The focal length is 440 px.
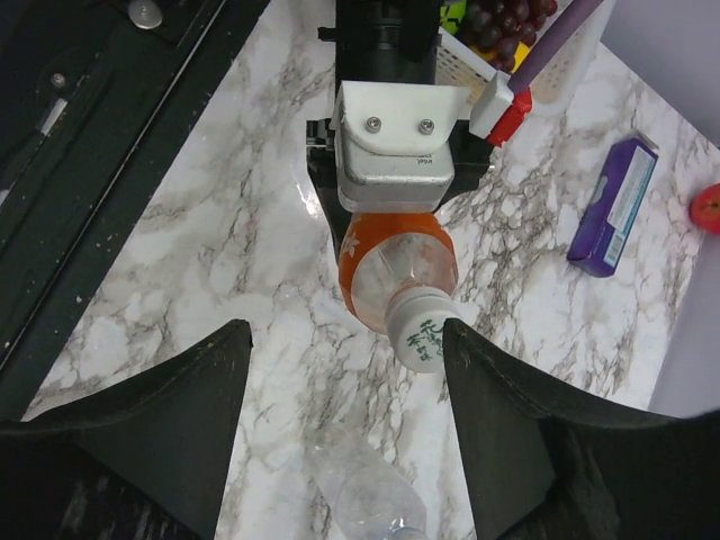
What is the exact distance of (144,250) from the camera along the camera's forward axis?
0.415 meters

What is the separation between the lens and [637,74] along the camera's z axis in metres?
0.663

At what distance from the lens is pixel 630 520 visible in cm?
5.0

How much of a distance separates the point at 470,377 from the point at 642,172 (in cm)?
61.2

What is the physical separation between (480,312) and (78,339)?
1.404 feet

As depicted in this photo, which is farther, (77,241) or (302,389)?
(302,389)

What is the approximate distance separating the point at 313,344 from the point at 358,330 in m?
0.052

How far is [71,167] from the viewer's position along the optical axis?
0.397 m

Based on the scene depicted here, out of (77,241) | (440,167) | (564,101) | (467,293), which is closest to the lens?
(440,167)

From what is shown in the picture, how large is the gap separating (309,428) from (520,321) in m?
0.292

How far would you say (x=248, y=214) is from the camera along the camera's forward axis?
44.9cm

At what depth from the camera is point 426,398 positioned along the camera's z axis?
0.514 m

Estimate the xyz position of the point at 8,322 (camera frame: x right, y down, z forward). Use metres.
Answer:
(-0.308, 0.043, 0.379)

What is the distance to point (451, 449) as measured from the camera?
52.4 cm

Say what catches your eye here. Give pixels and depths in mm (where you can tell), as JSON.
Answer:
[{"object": "whitish cap", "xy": [422, 339], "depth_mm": 170}, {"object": "clear bottle", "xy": [366, 489]}]

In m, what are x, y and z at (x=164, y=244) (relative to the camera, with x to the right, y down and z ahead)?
(-0.190, -0.027, 0.422)

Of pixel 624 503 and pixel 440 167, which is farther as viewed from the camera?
pixel 440 167

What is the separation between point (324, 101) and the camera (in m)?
0.479
